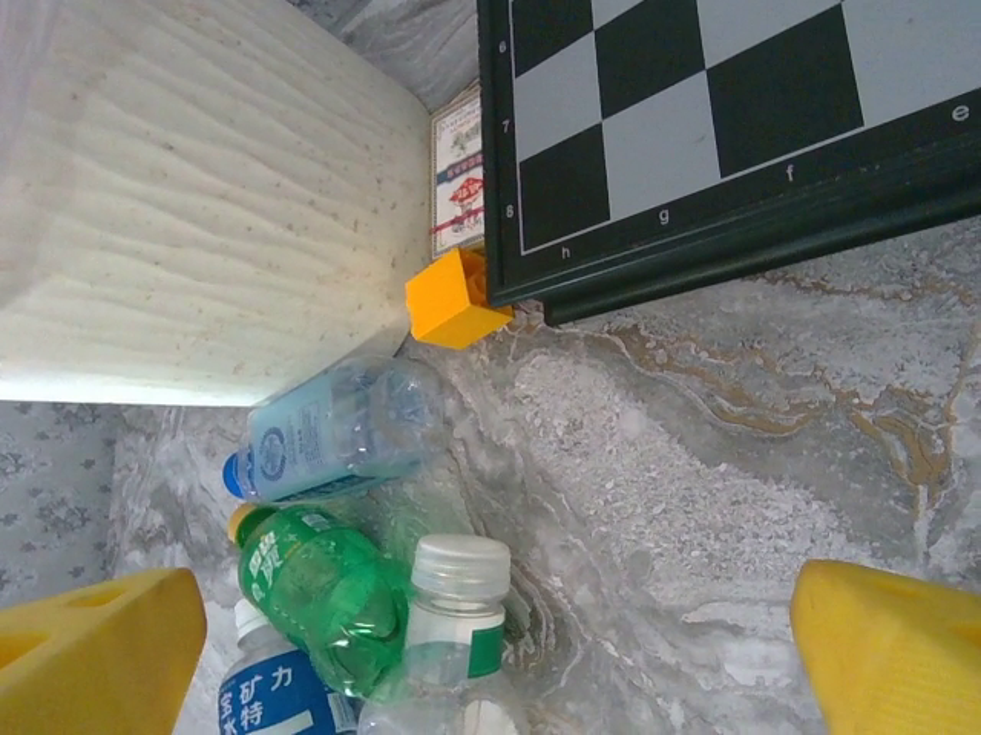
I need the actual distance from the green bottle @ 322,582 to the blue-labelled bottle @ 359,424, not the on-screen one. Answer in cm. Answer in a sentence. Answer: The estimated distance from the blue-labelled bottle @ 359,424 to the green bottle @ 322,582 is 7.6cm.
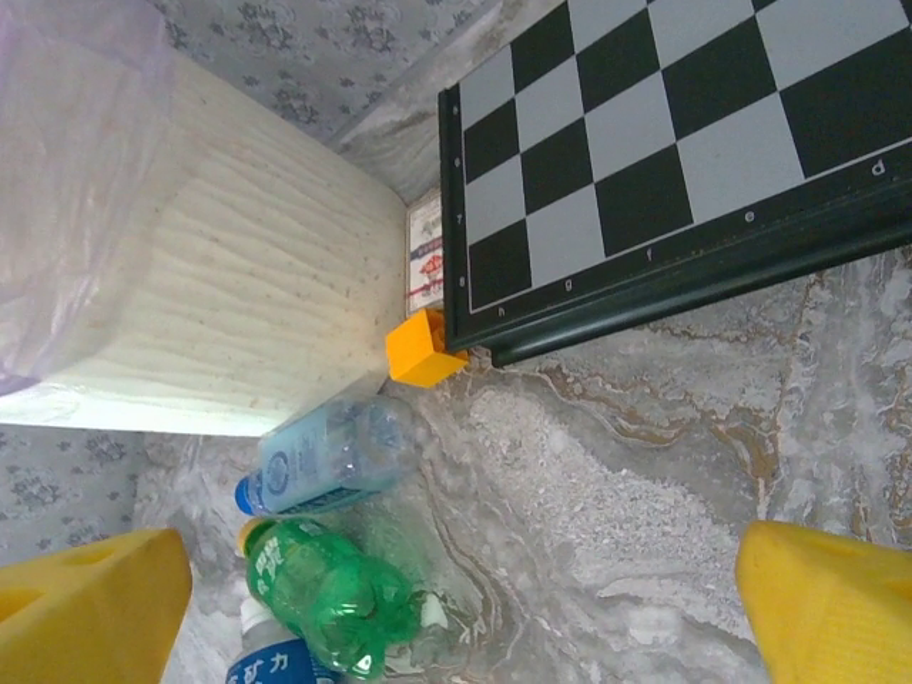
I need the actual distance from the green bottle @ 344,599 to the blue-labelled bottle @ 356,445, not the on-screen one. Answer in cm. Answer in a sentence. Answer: The estimated distance from the blue-labelled bottle @ 356,445 to the green bottle @ 344,599 is 8.2cm.
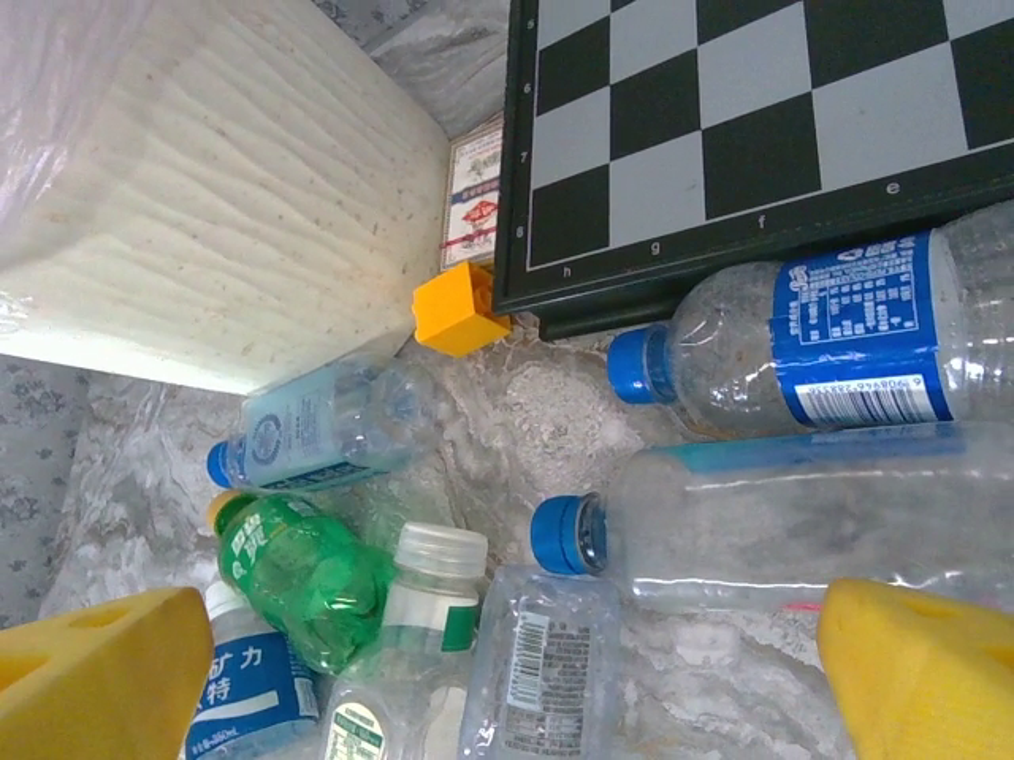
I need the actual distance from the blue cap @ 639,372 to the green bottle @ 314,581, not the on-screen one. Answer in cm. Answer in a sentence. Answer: The estimated distance from the green bottle @ 314,581 to the blue cap @ 639,372 is 17.9cm.
